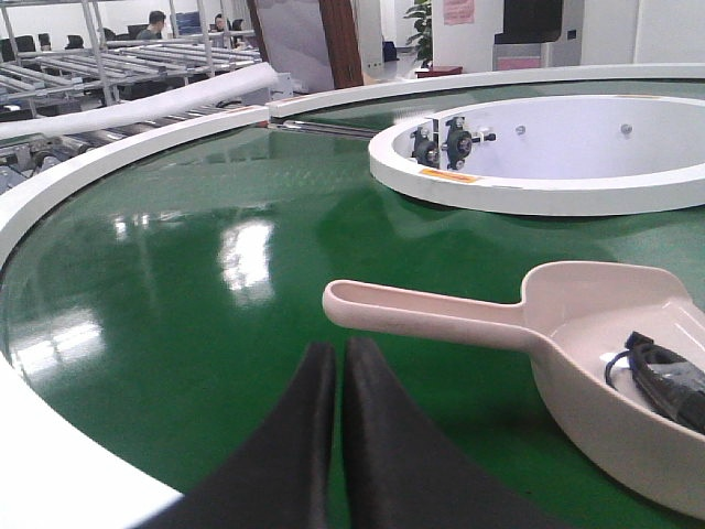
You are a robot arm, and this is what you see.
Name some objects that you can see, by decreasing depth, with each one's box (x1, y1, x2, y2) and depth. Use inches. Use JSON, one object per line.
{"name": "black plastic object", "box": [446, 117, 474, 170], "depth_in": 42.8}
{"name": "black plastic object", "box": [412, 127, 440, 169], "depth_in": 39.8}
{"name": "pink pan", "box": [323, 261, 705, 519], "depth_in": 16.6}
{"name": "black plastic object", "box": [626, 332, 705, 433], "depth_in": 12.7}

